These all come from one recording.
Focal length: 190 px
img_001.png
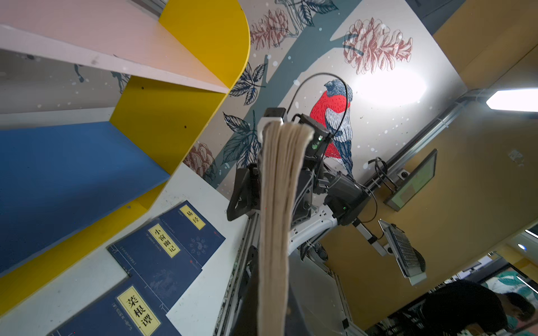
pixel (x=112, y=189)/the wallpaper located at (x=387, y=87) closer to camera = pixel (x=112, y=189)
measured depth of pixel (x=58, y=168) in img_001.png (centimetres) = 32.1
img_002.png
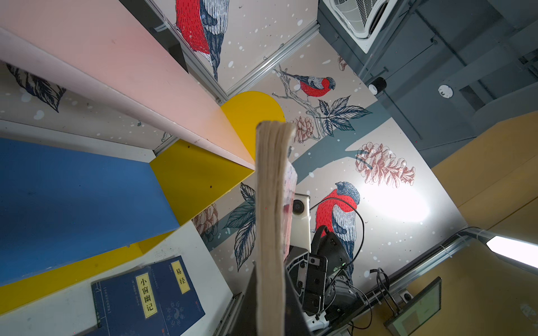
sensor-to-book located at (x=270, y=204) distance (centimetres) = 7.3
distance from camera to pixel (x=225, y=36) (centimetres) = 64.2
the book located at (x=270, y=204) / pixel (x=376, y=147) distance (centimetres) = 83.5
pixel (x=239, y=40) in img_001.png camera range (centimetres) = 38.8
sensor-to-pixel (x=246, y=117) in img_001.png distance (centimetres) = 78.7
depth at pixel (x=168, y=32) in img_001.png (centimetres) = 39.3
